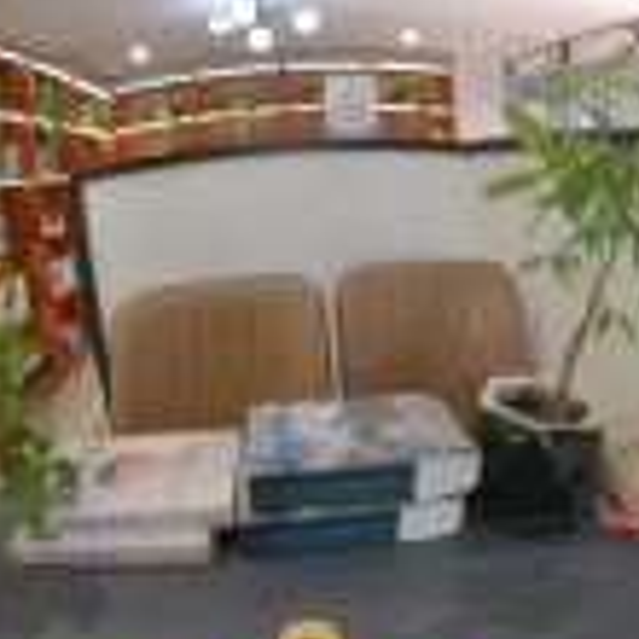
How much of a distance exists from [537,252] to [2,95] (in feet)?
10.59

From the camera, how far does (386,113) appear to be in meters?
4.55

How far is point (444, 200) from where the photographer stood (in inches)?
57.84

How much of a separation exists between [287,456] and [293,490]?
33mm

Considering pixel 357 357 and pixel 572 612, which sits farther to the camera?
pixel 357 357

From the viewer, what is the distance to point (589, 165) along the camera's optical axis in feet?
1.33

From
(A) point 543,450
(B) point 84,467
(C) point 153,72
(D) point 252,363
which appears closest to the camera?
(A) point 543,450

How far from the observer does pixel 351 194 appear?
4.745ft

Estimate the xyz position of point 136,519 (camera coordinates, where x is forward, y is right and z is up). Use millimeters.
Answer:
(410, -166, -173)

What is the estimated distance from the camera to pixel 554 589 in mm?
348

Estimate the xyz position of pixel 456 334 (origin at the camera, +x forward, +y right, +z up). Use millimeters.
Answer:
(1046, 285, -21)

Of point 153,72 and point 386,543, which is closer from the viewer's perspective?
point 386,543

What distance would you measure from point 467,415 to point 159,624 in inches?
32.40

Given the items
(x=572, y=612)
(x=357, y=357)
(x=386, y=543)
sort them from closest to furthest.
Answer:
(x=572, y=612) < (x=386, y=543) < (x=357, y=357)

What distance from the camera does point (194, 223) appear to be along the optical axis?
1432mm

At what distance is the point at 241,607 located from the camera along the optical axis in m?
0.36

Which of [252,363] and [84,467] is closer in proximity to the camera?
[84,467]

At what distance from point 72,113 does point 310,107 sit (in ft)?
7.04

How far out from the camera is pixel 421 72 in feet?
14.61

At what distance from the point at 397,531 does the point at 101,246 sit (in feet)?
4.25

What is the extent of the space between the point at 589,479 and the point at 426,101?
4.75 metres

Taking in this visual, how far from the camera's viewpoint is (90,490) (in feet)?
1.45

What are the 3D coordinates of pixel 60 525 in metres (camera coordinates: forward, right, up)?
(0.406, -0.246, -0.182)
